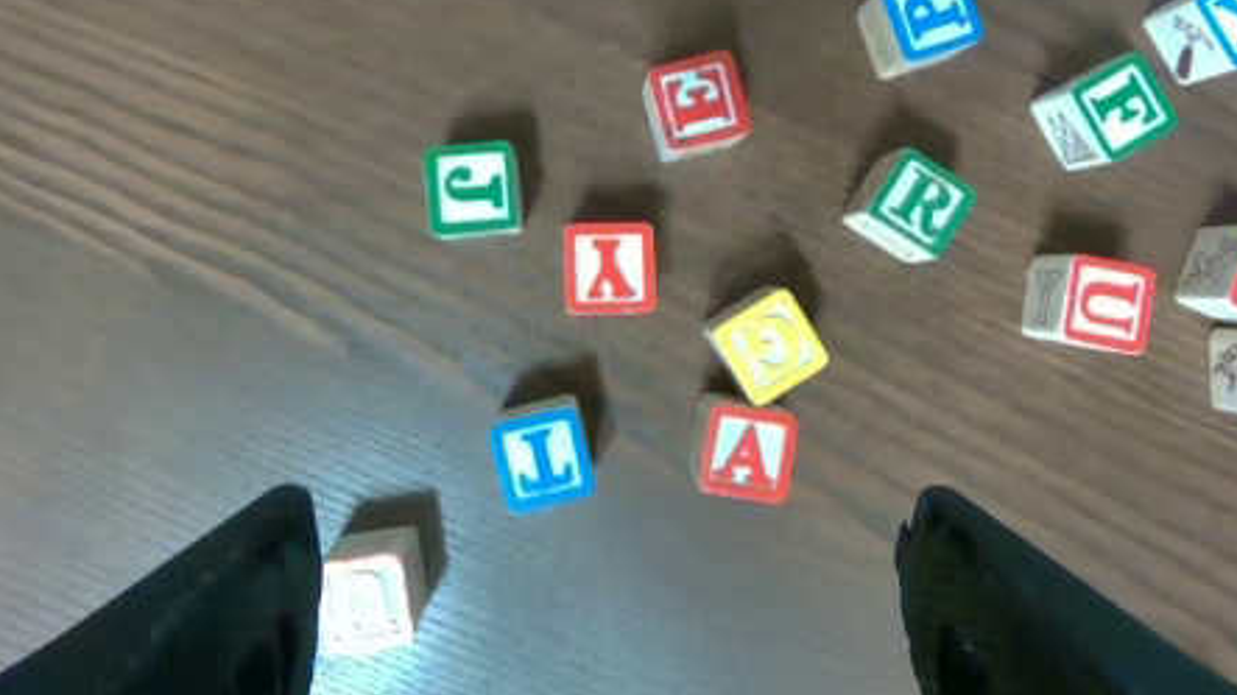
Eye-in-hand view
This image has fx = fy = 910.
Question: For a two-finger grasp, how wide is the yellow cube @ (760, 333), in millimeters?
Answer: 30 mm.

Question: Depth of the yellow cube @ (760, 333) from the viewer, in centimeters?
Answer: 31 cm.

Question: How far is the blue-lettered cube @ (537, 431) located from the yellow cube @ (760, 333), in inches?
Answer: 3 in.

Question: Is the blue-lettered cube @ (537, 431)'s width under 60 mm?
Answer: Yes.

